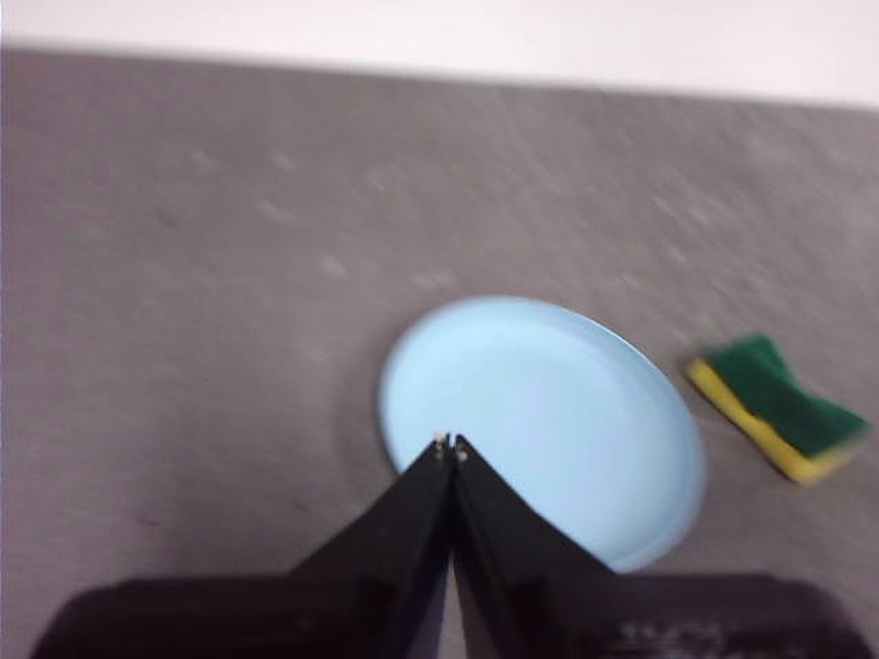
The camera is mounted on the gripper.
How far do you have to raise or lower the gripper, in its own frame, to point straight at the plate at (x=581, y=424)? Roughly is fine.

It's 13cm down in the gripper's frame.

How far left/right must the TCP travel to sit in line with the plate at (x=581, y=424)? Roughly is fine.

About 9cm to the right, I think.

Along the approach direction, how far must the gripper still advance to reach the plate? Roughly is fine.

It's 25cm.

